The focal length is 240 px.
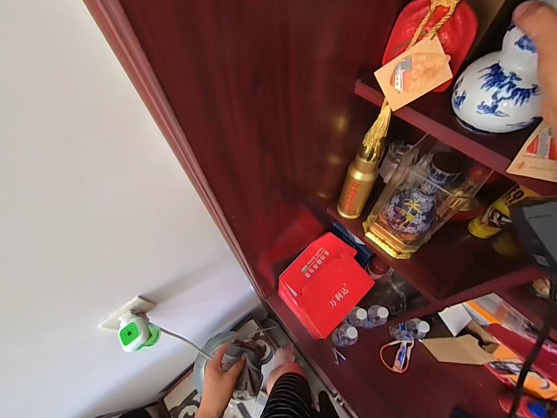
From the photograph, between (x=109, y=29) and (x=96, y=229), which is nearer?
(x=109, y=29)

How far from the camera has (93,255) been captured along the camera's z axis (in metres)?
0.394

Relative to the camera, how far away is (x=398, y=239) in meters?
0.625

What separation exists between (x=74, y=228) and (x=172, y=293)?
34.1 cm

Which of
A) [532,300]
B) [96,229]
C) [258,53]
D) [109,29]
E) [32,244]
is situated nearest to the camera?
[109,29]

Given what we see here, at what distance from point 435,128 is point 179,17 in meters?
0.353

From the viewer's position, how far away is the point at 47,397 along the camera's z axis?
1.593 ft

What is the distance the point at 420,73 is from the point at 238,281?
2.536 feet

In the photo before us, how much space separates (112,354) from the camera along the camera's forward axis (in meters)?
0.599

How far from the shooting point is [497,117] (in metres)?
0.287

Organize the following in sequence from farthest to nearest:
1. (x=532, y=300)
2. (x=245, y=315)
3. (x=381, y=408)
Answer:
(x=245, y=315)
(x=381, y=408)
(x=532, y=300)

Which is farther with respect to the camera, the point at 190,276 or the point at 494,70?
the point at 190,276

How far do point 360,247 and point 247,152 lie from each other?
0.636 metres

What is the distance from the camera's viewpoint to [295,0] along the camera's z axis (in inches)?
9.30

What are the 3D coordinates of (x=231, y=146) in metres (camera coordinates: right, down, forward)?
(-0.061, -0.081, 0.312)

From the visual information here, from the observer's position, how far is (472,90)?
29.3cm

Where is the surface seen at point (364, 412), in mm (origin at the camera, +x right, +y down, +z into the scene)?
(299, 710, 835)

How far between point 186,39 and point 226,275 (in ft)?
2.186

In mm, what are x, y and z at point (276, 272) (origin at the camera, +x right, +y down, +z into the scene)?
(-6, 219, 828)

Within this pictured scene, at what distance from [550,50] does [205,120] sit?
324mm

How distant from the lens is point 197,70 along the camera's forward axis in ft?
0.732

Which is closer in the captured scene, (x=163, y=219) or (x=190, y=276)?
(x=163, y=219)

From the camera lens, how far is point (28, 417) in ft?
1.548
